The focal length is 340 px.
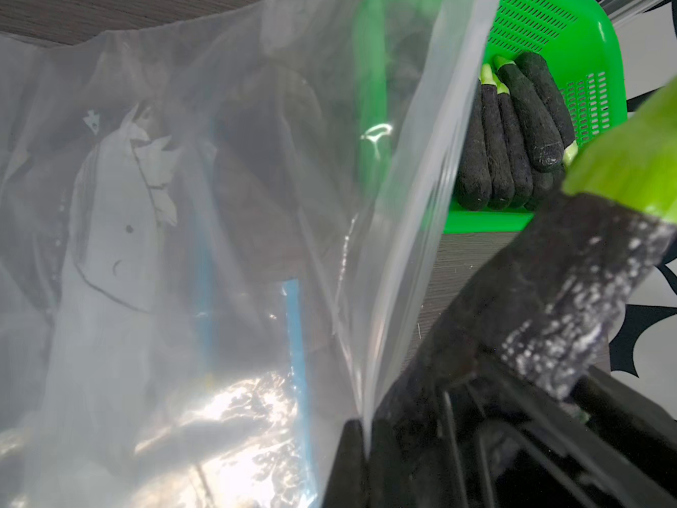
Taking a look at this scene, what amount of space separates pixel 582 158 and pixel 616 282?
25 millimetres

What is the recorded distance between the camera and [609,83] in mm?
398

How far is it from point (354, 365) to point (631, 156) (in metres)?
0.078

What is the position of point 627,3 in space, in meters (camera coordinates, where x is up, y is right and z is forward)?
(0.382, 0.472, 0.521)

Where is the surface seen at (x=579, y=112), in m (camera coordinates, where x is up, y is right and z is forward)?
(0.173, 0.317, 0.427)

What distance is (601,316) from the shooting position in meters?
0.065

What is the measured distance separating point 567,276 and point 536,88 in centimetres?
44.6

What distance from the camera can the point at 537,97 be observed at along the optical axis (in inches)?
15.19

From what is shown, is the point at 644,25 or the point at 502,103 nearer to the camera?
the point at 502,103

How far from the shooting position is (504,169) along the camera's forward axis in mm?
371

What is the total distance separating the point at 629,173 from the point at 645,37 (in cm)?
70.6

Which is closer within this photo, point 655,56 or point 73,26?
point 73,26

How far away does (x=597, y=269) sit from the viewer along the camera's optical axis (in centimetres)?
6.3

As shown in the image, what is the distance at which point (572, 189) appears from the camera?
68 millimetres

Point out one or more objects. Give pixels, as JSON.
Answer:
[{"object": "clear bag", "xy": [180, 191]}]

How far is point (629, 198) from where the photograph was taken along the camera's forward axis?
0.060 meters

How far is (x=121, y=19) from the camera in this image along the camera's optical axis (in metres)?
0.272
